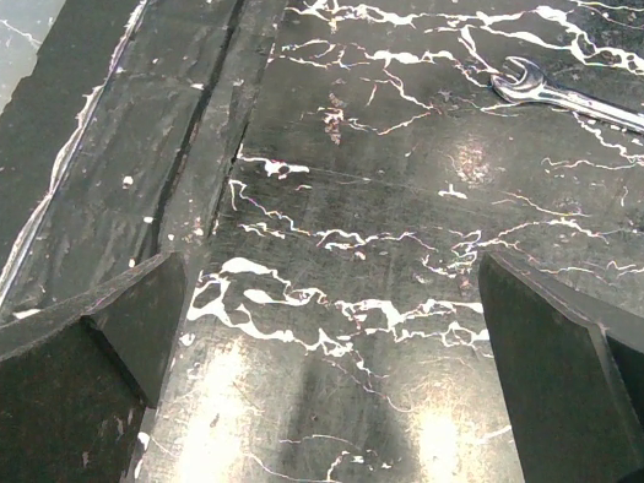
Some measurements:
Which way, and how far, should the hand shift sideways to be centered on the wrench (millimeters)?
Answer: right by 127 mm
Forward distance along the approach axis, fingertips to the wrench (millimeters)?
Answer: 191 mm
